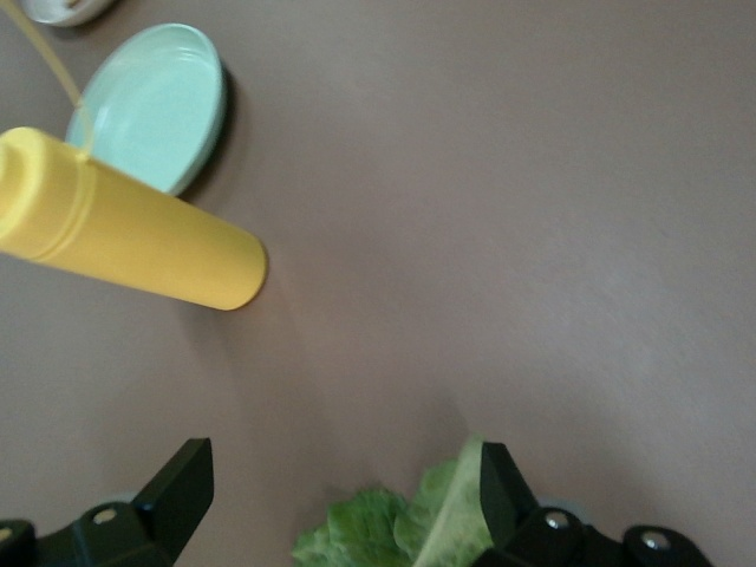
1. Estimate the gripper-frame move that brings the fingertips to the plate at [156, 97]. Reply in plain English.
20.4 cm to the left, 20.9 cm up and 30.4 cm forward, relative to the hand.
2. how far is the hand from the bottle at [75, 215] at the finger tips
Tell me briefly.
Looks like 17.0 cm.
